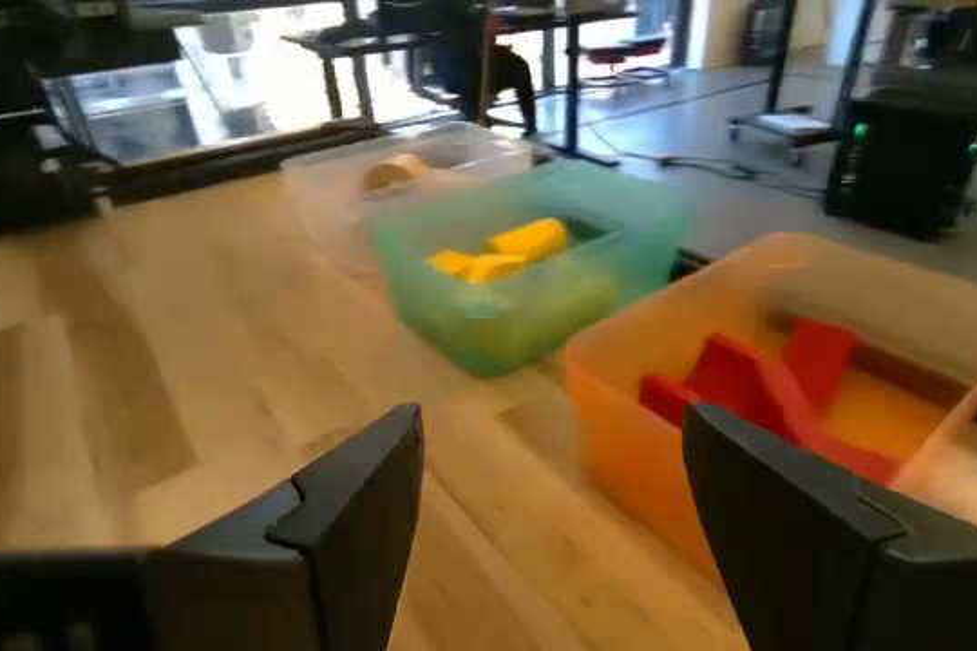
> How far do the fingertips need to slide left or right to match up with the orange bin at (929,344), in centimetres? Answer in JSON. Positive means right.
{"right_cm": 20.4}
